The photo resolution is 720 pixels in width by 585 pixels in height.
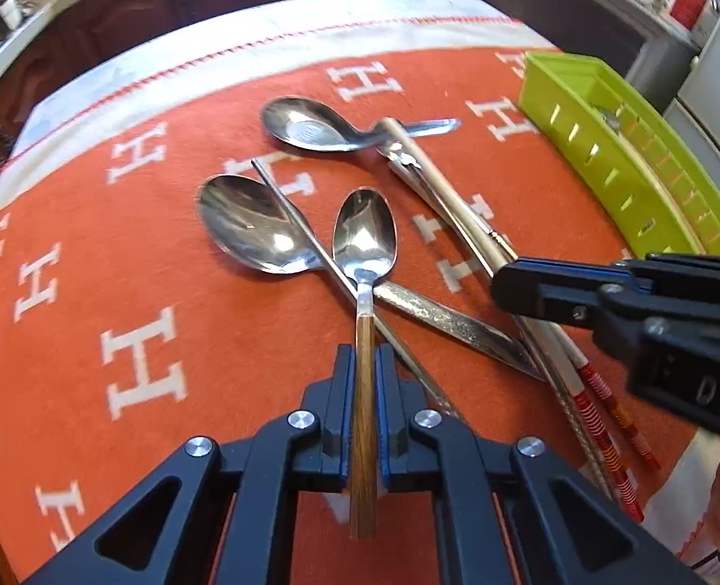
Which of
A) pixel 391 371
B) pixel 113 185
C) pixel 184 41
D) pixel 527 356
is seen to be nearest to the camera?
pixel 391 371

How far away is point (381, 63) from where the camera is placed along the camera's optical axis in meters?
0.226

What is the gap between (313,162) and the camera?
0.592 feet

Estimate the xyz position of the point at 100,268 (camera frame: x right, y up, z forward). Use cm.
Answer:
(-14.9, 1.0, 15.0)

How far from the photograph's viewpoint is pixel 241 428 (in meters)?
0.128

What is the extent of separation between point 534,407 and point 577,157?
6.72 inches

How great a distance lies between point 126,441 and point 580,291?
198 mm

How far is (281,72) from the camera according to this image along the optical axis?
0.217 m

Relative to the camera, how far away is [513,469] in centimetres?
6.5

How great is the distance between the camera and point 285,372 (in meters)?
0.138

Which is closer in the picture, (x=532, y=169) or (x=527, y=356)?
(x=527, y=356)

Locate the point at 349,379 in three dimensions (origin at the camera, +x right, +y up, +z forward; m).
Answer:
(-0.003, -0.027, 0.103)

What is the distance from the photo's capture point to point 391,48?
238 mm

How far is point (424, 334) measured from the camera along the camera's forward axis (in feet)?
0.479

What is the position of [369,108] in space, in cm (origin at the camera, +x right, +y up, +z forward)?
(0.6, 12.2, 20.1)

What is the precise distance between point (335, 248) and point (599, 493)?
0.133m

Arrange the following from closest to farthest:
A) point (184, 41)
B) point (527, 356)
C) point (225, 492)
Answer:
point (225, 492)
point (527, 356)
point (184, 41)

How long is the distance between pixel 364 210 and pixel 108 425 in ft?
0.546

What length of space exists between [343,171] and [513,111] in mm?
150

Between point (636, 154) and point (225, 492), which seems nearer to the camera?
point (225, 492)

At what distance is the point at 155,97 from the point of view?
0.207 meters

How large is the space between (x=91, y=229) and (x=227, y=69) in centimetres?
17.2

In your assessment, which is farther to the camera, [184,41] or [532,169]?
[184,41]
